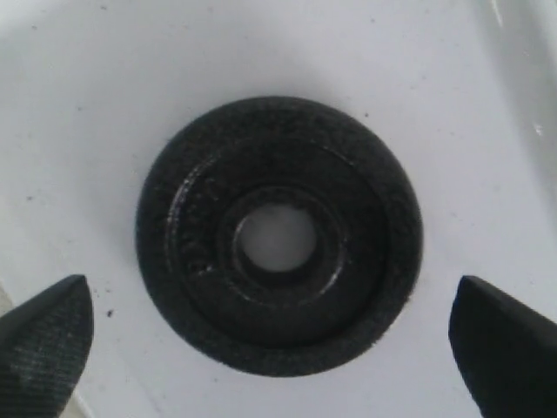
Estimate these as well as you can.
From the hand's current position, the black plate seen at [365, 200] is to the right.
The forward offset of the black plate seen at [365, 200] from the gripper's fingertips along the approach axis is 1 inch.
